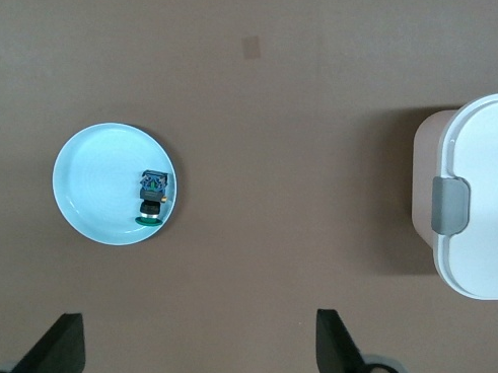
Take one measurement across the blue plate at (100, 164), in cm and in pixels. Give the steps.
Actual size ≈ 18.2 cm
Edge pixels: (114, 124), (114, 244)
Apparent size = 244 − 124 = 120 px
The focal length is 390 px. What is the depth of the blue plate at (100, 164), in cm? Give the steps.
Distance = focal length × actual size ÷ apparent size = 390 × 18.2 ÷ 120 = 59.1 cm
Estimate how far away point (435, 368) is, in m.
0.631
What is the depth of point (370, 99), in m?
0.561
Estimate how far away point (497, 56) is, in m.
0.545
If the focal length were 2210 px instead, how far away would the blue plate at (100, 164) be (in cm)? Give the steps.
Distance = focal length × actual size ÷ apparent size = 2210 × 18.2 ÷ 120 = 335.2 cm
